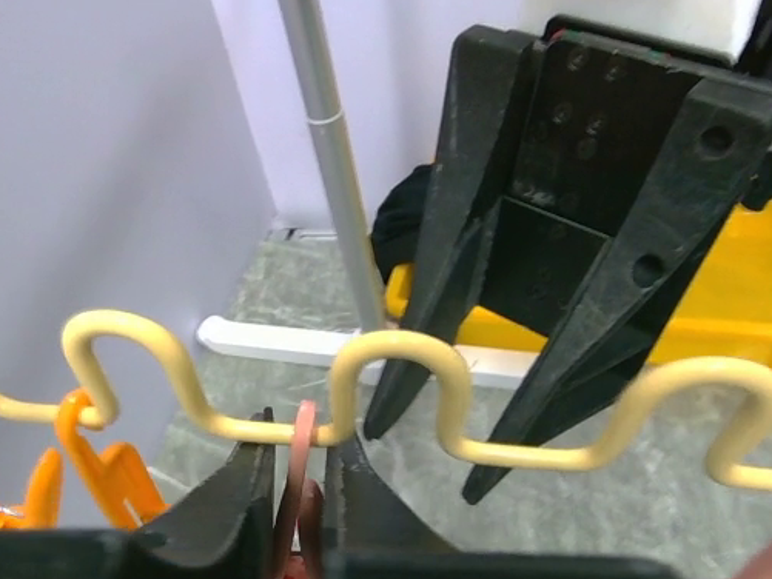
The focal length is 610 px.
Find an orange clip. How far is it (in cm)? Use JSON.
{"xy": [124, 490], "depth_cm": 15.8}
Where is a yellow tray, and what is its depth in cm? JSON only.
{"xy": [757, 302], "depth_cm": 53.4}
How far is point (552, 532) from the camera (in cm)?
43.2
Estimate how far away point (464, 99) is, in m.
0.17
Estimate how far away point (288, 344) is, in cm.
58.3
